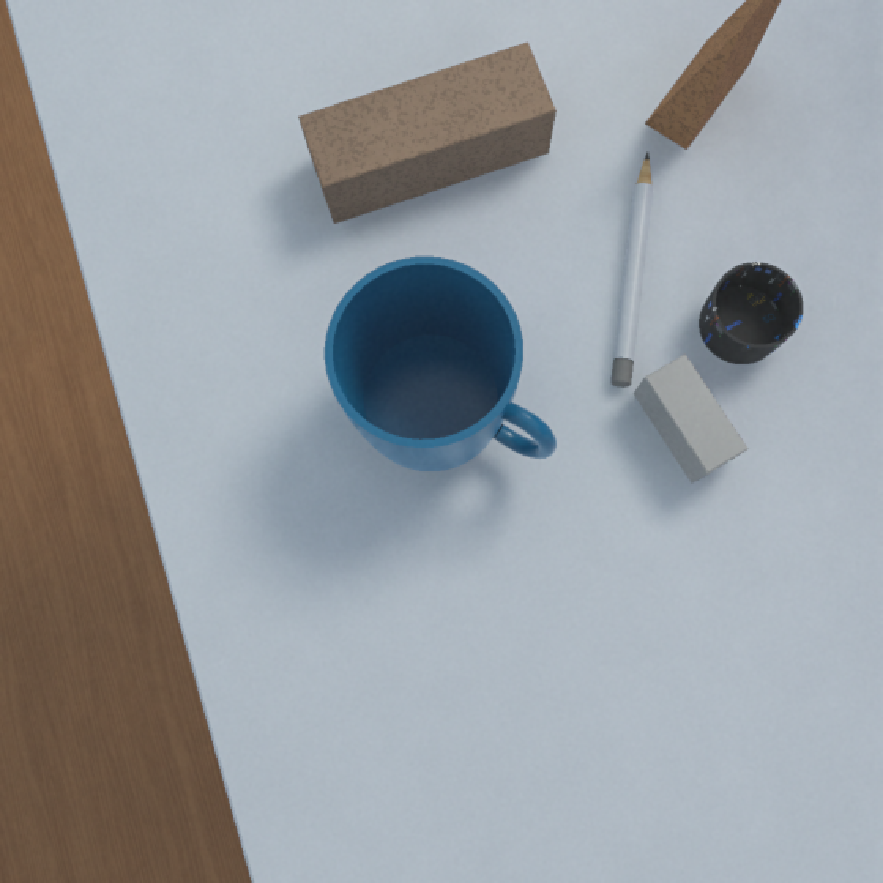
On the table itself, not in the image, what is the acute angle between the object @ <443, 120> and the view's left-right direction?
19 degrees
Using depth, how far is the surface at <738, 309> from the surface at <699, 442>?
99mm
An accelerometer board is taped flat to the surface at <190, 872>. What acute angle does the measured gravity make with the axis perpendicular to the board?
0 degrees
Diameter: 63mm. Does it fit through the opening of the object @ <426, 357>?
yes
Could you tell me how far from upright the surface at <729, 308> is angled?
90 degrees
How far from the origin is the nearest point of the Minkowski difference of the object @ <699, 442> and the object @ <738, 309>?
25mm
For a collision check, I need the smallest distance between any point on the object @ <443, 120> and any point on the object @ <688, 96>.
63mm
